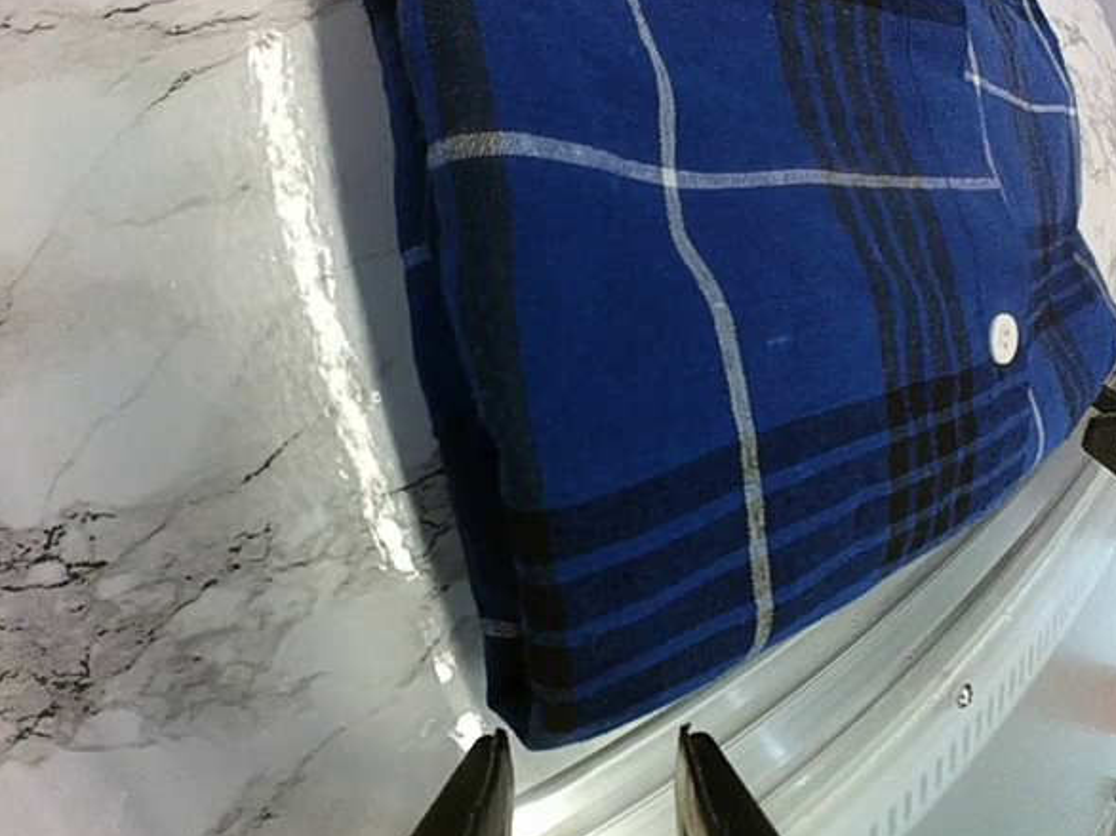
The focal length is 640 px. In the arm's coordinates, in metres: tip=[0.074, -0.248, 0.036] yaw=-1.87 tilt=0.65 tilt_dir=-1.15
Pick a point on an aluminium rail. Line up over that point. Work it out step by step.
Aluminium rail: at (882, 684)
Going straight down, the gripper lands at: (522, 699)
Offset right in the image ≈ 0.120 m
Offset up in the image ≈ -0.031 m (as if seen from straight overhead; perspective puts the point's pixel above the landing spot)
Image right, in the arm's axes = (cos(yaw), sin(yaw)) = (cos(-1.87), sin(-1.87)) = (-0.295, -0.956)
Image up, in the arm's axes = (-sin(yaw), cos(yaw)) = (0.956, -0.295)
Move = offset right * image right + offset up * image up = 0.120 * (-0.295, -0.956) + (-0.031) * (0.956, -0.295) = (-0.065, -0.106) m
Target = tip + move = (0.074, -0.248) + (-0.065, -0.106) = (0.009, -0.354) m
Distance to move = sqrt((-0.065)^2 + (-0.106)^2) = 0.124 m
Already lined up (within 0.02 m)? 0.124 >= 0.02, so no
